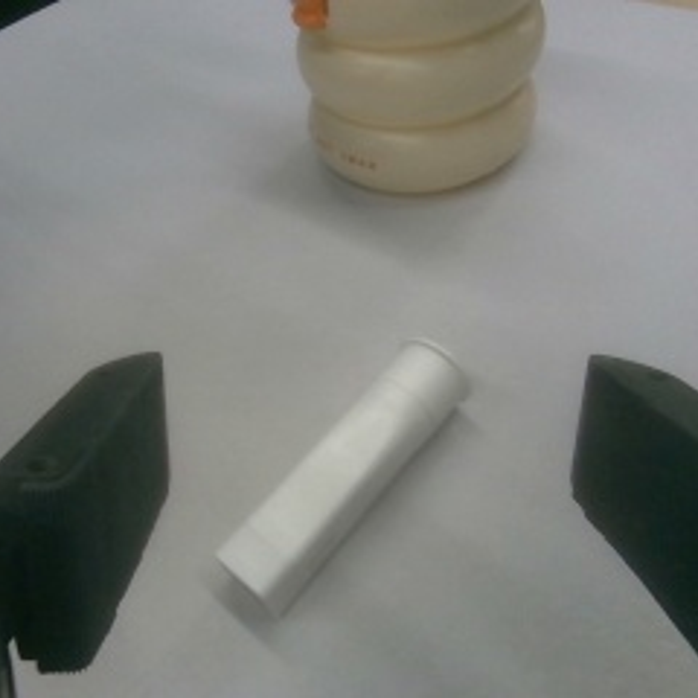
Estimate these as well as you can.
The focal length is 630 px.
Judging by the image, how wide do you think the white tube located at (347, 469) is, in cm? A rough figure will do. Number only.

2

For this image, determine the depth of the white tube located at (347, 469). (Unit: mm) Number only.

173

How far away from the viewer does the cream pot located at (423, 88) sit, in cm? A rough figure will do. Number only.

24

